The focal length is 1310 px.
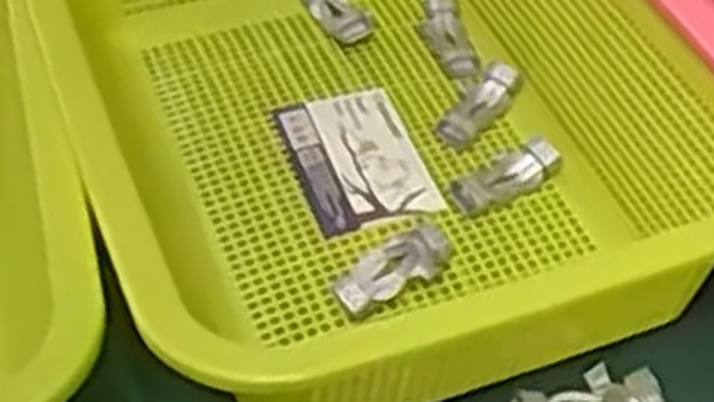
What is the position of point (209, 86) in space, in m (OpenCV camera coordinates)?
(-0.055, -0.043, 0.493)

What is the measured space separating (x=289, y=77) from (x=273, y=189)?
0.059 metres

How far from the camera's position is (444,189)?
452 millimetres

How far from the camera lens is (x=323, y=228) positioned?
1.455ft

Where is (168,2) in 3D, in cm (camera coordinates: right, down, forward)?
(-7.4, -7.8, 51.9)

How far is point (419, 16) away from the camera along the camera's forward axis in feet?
1.719

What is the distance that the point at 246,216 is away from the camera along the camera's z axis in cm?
44.8

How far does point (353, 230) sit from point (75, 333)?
132 mm

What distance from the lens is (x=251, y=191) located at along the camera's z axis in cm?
45.4

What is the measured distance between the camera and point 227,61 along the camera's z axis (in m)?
0.504

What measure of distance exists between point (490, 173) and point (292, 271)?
3.15 inches

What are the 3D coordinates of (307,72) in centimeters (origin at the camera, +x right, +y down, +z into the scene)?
(-1.9, -4.9, 49.9)

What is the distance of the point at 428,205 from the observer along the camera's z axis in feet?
1.470

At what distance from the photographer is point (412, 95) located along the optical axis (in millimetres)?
486

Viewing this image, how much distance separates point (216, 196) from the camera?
1.484ft
